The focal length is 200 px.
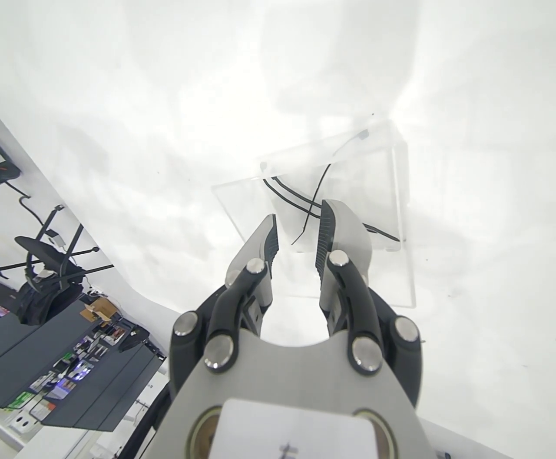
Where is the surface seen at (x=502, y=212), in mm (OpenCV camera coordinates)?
(111, -1, 104)

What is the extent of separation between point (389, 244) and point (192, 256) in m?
0.231

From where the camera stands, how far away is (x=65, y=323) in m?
3.339

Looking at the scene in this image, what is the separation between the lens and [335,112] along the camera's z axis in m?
0.105

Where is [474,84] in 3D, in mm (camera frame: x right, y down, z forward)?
(75, -54, 81)

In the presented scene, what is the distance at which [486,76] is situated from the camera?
0.079 meters

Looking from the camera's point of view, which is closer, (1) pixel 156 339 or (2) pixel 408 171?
(2) pixel 408 171

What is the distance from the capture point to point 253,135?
0.128 m

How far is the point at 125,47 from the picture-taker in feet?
0.406

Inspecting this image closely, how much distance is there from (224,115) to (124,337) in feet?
18.612

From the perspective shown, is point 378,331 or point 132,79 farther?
point 132,79

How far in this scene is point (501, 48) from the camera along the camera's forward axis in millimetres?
73

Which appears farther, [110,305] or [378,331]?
[110,305]

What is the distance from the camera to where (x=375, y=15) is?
3.15 inches

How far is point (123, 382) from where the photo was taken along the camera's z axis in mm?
3781

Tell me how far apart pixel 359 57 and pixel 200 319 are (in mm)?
129

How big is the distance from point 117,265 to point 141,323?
453.7cm
